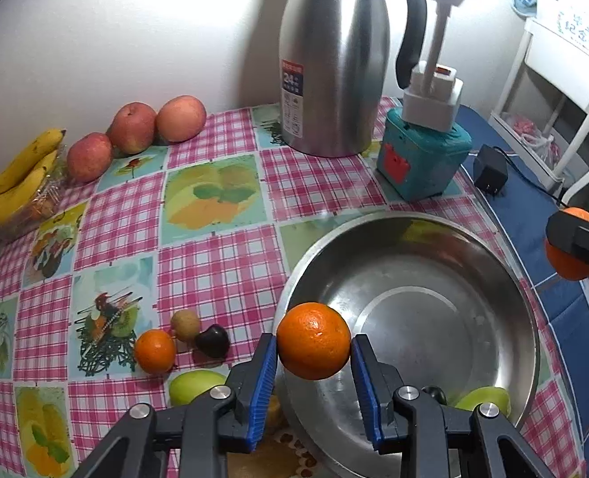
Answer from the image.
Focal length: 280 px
| the dark fruit @ (212, 341) depth | 19.0 centimetres. |
| depth reading for the green fruit @ (192, 387) | 15.6 centimetres. |
| camera-to-teal box @ (422, 160) distance | 24.0 centimetres. |
| less depth (the tan fruit @ (186, 324) vs the black adapter @ (491, 171)) | The tan fruit. |
| distance the surface at (177, 415) to the green fruit @ (192, 387) | 10.3 centimetres. |
| the surface at (294, 76) depth (from camera) | 26.2 centimetres. |
| farther from viewpoint the steel bowl @ (525, 312) vs the steel jug @ (333, 67) | The steel jug. |
| depth reading for the surface at (464, 96) | 46.2 centimetres. |
